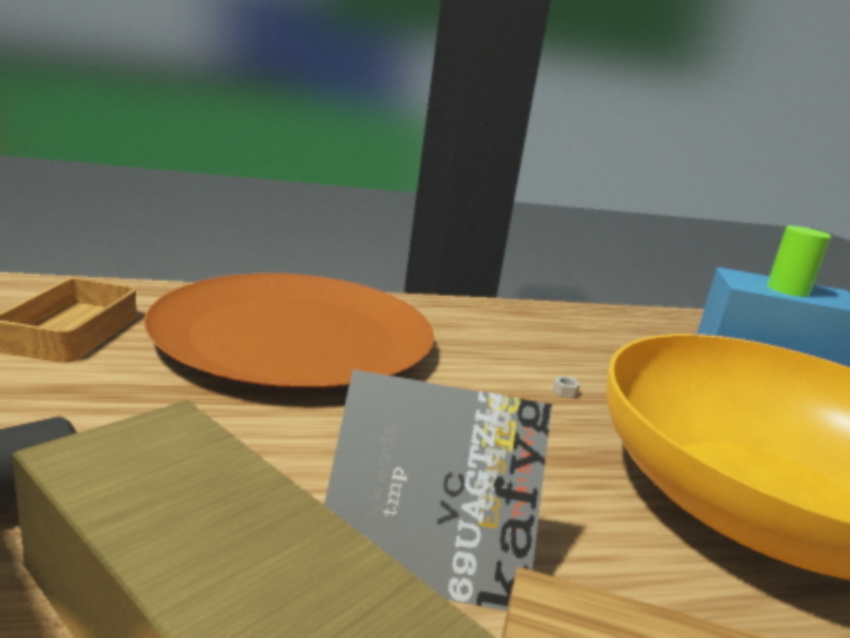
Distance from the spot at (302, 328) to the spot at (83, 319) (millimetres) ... 122
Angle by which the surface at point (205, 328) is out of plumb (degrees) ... 90
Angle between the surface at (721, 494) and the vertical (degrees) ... 10
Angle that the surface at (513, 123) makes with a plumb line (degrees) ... 0
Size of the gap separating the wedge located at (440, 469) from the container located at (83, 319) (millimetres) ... 167
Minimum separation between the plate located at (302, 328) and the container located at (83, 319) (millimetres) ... 12
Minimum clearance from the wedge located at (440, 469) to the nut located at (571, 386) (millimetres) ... 123
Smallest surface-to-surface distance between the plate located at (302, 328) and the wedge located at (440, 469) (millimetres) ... 67
